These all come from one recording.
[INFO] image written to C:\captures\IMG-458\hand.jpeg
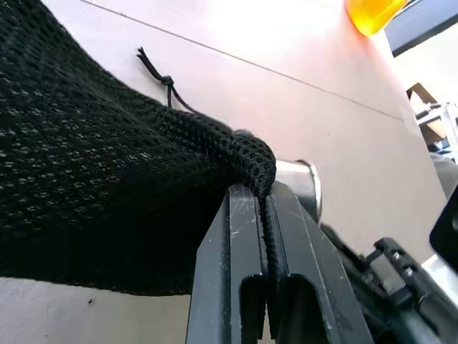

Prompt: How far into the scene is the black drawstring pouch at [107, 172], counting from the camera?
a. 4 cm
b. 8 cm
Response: b

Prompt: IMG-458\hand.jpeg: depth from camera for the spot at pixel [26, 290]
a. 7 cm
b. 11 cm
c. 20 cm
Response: b

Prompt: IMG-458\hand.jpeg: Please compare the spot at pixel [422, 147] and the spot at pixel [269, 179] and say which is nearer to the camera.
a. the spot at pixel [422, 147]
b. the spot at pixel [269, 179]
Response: b

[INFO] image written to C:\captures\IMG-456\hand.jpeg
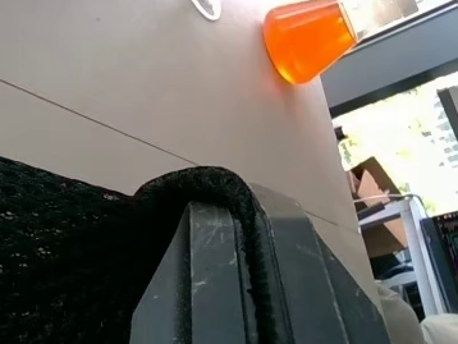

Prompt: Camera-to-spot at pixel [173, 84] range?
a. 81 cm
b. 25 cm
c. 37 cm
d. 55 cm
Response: c

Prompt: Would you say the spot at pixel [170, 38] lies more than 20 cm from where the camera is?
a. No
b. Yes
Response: b

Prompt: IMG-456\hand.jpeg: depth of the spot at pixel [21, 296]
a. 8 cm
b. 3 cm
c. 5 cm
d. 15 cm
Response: a

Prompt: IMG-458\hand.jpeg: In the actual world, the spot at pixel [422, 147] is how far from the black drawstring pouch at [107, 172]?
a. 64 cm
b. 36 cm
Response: a

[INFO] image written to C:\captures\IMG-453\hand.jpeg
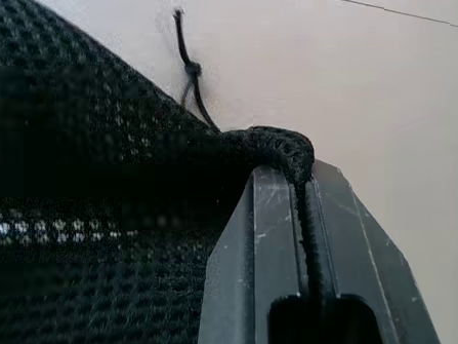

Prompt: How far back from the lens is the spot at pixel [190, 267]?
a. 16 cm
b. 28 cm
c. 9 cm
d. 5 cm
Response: c

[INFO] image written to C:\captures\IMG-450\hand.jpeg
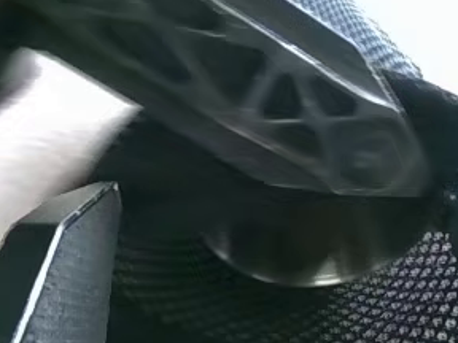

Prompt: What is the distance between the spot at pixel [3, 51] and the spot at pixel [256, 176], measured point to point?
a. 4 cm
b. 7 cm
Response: a

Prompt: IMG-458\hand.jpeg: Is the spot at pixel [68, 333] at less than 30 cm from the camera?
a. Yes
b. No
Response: a

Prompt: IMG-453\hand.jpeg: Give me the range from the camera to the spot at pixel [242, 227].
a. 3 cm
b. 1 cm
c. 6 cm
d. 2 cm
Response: c

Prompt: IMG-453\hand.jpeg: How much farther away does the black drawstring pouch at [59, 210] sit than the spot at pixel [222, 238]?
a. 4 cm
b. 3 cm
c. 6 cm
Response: b

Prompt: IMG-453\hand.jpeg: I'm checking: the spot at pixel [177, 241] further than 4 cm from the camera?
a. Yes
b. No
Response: a

